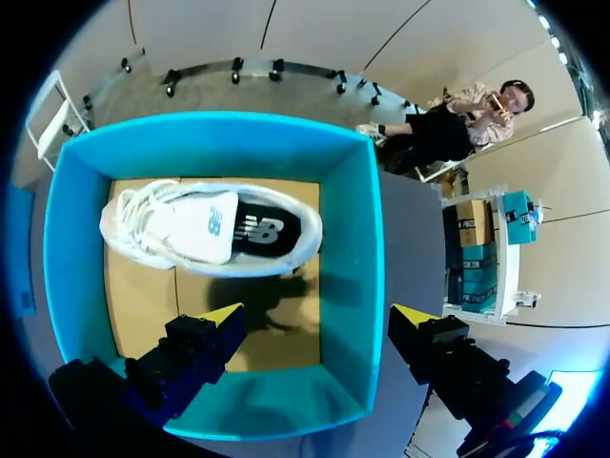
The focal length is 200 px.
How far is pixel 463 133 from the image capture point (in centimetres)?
78.2

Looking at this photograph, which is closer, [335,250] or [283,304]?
[335,250]

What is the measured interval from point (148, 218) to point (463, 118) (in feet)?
4.33

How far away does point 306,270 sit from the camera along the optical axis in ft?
0.93

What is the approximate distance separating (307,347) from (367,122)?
1.58 meters

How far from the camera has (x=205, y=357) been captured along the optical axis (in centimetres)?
6.3

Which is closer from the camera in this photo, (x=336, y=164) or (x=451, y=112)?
(x=336, y=164)

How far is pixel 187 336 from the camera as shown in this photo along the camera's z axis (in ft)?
0.21

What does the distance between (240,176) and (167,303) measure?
0.21 meters

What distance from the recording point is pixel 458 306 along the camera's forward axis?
3.421 feet

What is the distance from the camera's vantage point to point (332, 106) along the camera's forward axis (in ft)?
4.20

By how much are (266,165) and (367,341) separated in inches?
8.96

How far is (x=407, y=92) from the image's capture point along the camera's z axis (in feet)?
4.50

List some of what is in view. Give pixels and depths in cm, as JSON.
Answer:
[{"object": "shoe", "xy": [213, 230], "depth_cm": 15.5}]

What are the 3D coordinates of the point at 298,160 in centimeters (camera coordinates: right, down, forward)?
(-2.3, -8.7, 22.4)

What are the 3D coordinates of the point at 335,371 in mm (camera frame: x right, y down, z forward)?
(23, 188, 229)

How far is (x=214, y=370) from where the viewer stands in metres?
0.07

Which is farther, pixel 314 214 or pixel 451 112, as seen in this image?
pixel 451 112
